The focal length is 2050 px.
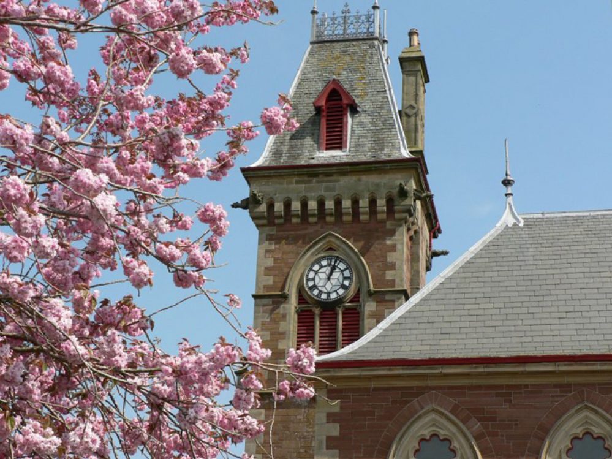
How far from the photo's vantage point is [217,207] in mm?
19376

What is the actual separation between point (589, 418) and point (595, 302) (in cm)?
284

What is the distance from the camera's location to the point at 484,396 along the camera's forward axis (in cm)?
3062

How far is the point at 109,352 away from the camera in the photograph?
16.2 metres

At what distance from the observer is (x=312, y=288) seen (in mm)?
47286

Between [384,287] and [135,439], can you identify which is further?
[384,287]

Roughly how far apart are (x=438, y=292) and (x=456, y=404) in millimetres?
3518

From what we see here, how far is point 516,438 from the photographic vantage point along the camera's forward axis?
3000 cm

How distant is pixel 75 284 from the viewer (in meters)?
16.9

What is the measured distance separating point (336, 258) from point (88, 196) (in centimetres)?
3257

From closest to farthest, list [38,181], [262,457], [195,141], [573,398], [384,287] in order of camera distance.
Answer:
[38,181], [195,141], [573,398], [262,457], [384,287]

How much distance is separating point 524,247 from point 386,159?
13266 mm

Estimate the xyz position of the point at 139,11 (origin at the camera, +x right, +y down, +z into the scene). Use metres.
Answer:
(-1.46, -1.91, 17.95)

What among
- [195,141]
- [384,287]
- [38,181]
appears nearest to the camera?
[38,181]

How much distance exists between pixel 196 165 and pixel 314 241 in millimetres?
29062

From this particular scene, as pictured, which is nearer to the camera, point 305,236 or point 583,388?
point 583,388

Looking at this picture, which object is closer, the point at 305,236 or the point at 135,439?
the point at 135,439

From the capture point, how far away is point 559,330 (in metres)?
31.5

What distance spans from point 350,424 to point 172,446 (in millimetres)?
12710

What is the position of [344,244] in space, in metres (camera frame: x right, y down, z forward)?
(0.90, 0.36, 47.72)

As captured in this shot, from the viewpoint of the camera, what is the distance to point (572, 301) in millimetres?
32418

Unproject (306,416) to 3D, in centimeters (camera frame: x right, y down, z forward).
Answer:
(0, 387, 4251)

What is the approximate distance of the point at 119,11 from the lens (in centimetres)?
1734
